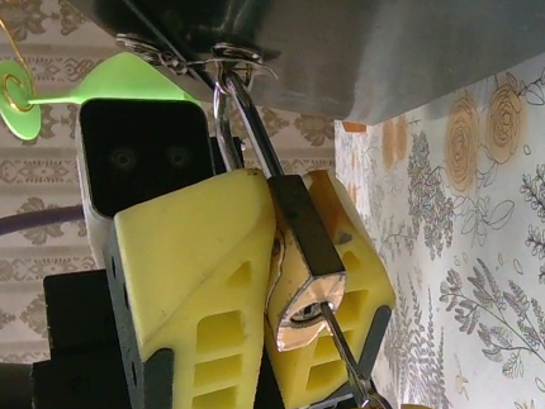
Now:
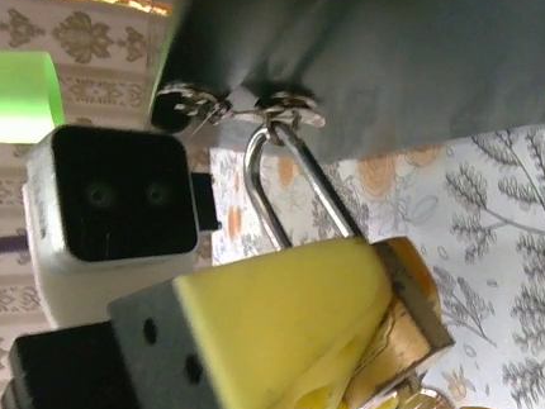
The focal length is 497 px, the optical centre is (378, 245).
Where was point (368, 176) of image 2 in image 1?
[452, 168]
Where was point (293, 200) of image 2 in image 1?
[393, 184]
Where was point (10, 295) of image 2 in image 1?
hidden
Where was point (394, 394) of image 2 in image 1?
moved
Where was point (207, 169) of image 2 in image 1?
[333, 143]
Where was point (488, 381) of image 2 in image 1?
out of view
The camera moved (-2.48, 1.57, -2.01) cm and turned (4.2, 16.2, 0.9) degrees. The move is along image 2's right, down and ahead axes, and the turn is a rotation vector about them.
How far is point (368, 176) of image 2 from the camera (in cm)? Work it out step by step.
Same point in image 1: (452, 168)
Lens distortion: small
Corrected for the turn = (452, 168) rotated by (-4.2, -16.2, -0.9) degrees = (310, 205)
Disparity in x = 310 - 368 = -58 px
Pixels from centre = 310 - 378 = -68 px
Depth = (focal length × move right - pixels from centre × move ahead) / disparity = (497 × (-2.48) - (-68) × (-2.01)) / (-58) = (-1232.56 - 136.68) / (-58) = -1369.24 / (-58) = 23.6 cm
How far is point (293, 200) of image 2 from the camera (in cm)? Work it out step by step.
Same point in image 1: (393, 184)
Lens distortion: small
Corrected for the turn = (393, 184) rotated by (-4.2, -16.2, -0.9) degrees = (249, 220)
Disparity in x = 249 - 293 = -44 px
Pixels from centre = 249 - 378 = -129 px
Depth = (focal length × move right - pixels from centre × move ahead) / disparity = (497 × (-2.48) - (-129) × (-2.01)) / (-44) = (-1232.56 - 259.29) / (-44) = -1491.85 / (-44) = 33.9 cm
